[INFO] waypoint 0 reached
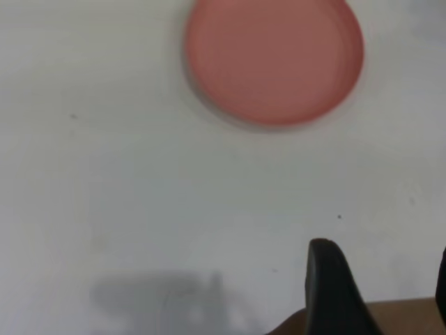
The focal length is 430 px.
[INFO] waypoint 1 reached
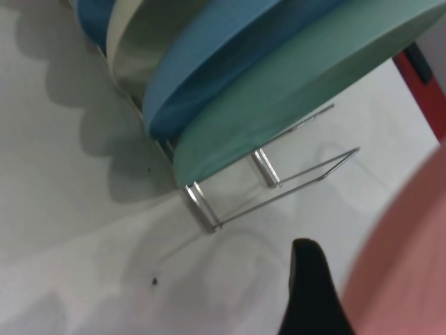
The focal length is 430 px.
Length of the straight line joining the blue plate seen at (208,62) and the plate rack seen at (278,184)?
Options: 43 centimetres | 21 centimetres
21 centimetres
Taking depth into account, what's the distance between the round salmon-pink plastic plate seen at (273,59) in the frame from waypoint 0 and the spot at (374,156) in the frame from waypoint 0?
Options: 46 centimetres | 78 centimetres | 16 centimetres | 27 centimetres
16 centimetres
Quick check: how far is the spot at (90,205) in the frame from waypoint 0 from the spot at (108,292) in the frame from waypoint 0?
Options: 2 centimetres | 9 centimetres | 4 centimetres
9 centimetres
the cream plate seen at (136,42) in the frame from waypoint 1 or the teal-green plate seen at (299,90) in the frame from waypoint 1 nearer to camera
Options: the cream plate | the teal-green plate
the teal-green plate
